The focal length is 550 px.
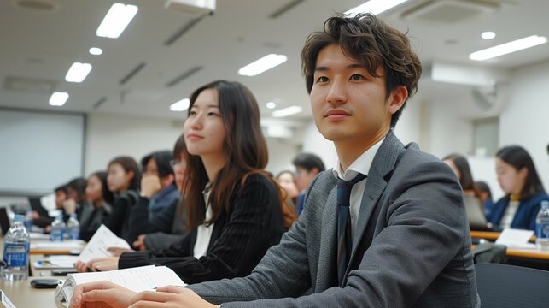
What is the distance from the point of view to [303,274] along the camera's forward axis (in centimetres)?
145

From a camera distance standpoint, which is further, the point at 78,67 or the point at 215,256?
the point at 78,67

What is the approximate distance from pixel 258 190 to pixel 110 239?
91cm

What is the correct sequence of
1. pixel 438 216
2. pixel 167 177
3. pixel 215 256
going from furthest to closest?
pixel 167 177, pixel 215 256, pixel 438 216

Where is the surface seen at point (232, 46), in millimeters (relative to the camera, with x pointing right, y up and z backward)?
(-589, 1509, -7742)

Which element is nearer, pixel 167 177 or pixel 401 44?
pixel 401 44

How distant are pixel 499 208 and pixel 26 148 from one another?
37.6 feet

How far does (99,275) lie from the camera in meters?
1.36

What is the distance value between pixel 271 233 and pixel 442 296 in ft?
3.25

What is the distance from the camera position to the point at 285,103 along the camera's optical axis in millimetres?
12445

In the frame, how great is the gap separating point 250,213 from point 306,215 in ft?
1.76

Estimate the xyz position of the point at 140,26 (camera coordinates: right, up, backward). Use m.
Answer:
(-1.67, 1.58, -6.86)

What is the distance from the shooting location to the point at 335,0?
5.75 m

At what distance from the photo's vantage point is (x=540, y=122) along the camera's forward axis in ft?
27.0

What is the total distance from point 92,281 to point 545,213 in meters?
3.47

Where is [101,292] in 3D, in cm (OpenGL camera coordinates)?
(-36, -29, -114)

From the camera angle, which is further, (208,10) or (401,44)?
(208,10)

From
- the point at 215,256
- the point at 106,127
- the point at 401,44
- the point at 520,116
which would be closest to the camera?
the point at 401,44

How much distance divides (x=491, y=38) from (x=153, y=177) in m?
5.00

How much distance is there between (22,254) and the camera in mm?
2064

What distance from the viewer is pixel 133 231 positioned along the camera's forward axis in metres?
3.63

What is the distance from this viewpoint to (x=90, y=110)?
13.6m

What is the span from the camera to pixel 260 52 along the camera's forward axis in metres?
8.06
